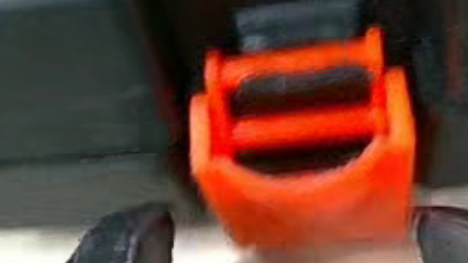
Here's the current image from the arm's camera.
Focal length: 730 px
For my lab report, what is the width of the orange latch @ [302, 130]?

0.028m

Report the depth value at the orange latch @ [302, 130].

0.094m

